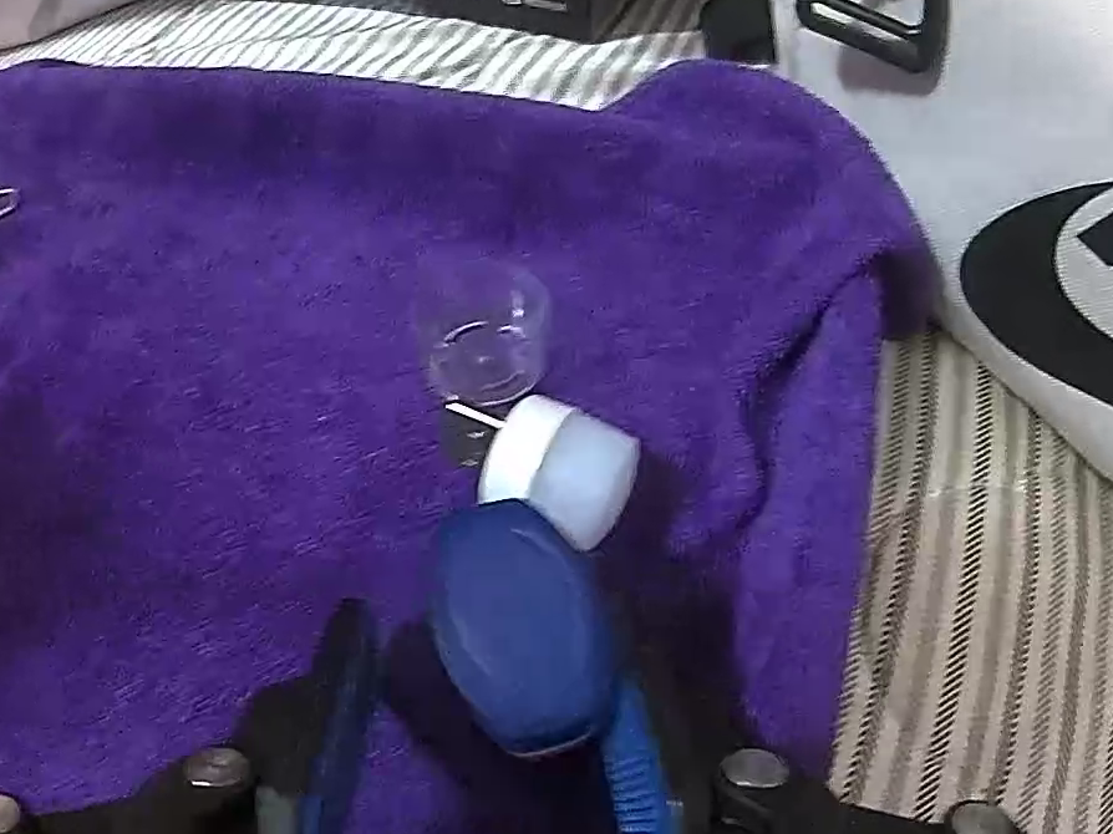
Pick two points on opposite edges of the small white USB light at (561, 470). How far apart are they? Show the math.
Actual span: about 2.5 cm
Edge pixels: (493, 438), (626, 502)
Span in pixels = sqrt((626 - 493)^2 + (502 - 438)^2) = 148 px
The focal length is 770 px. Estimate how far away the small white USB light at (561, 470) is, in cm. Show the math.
Distance = focal length * actual span / span in pixels = 770 * 2.5 / 148 = 13.0 cm
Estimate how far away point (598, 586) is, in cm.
10.8
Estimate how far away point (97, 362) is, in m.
0.173
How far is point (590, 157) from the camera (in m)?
0.165
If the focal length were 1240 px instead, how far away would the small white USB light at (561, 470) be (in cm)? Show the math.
Distance = focal length * actual span / span in pixels = 1240 * 2.5 / 148 = 20.9 cm
